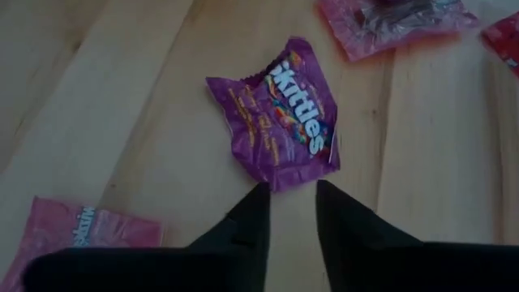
Tool tip moves 3 cm along its heading. Still short of the purple packet afterwards? (yes/no)
=> Yes
Aligning with the purple packet. Lateral correction? Vertical correction (cm)?
=> 0.2 cm to the left, 2.2 cm up
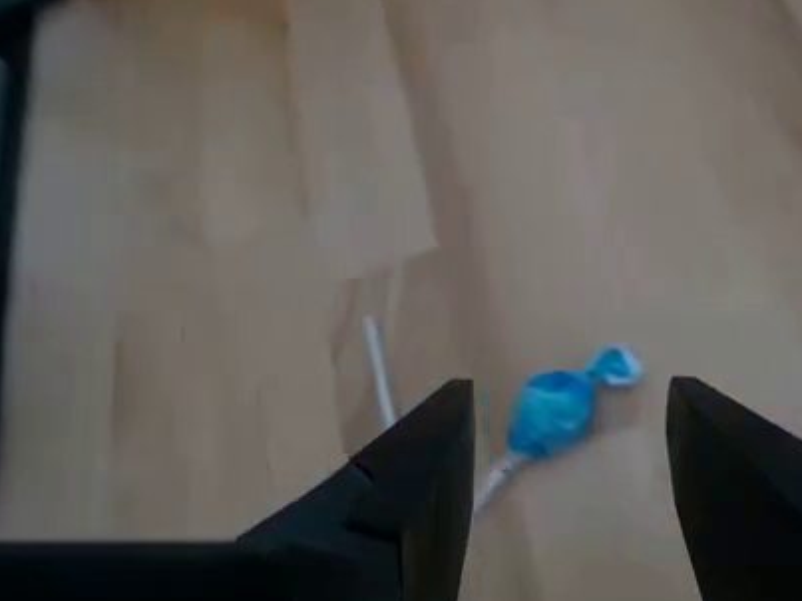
Tool tip moves 10 cm along its heading. Still short of the crinkled blue wrapper at x=552, y=412 afterwards? (yes/no)
=> No
